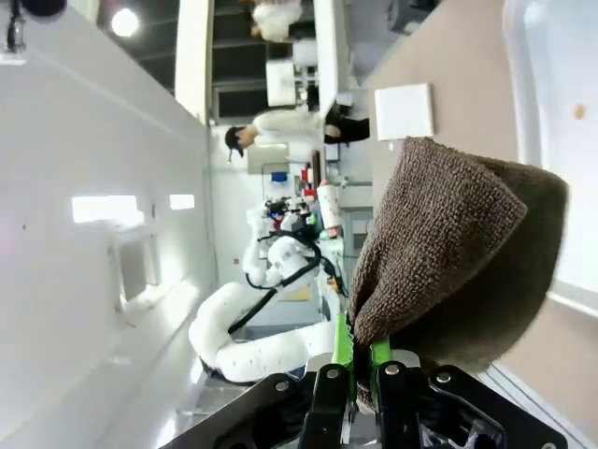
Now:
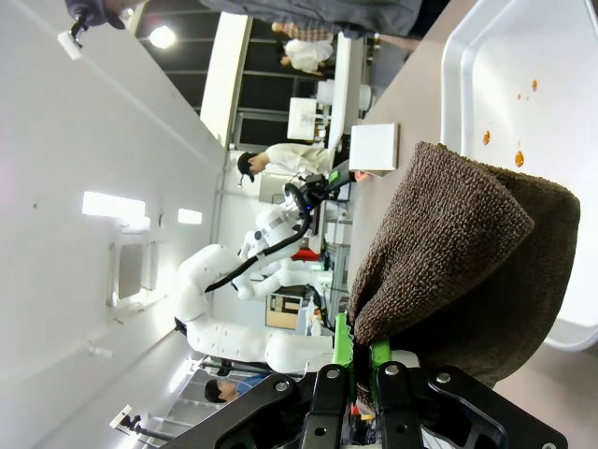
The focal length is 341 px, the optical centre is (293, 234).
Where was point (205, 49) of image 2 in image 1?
[170, 29]
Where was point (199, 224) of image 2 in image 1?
[192, 207]
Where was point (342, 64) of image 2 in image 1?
[323, 22]
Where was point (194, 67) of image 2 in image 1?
[162, 50]
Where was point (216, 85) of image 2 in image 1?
[187, 64]
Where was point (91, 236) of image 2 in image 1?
[87, 244]
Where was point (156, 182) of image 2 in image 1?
[143, 174]
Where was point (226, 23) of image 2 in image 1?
[188, 1]
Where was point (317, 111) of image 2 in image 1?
[295, 74]
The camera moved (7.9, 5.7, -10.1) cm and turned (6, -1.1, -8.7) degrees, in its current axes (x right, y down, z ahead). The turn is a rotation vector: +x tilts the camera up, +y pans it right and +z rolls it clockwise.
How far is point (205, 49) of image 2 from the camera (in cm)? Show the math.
Match in image 1: (170, 29)
Lens distortion: too large to triangulate
Depth ≈ 528.6 cm
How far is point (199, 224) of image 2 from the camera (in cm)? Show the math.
Match in image 1: (192, 207)
Lens distortion: small
With the camera's turn undone = (192, 207) rotated by (-6, 1.1, 8.7) degrees = (202, 228)
Disparity in y = 228 - 224 = 4 px, too small to triangulate
Depth ≈ 504.4 cm
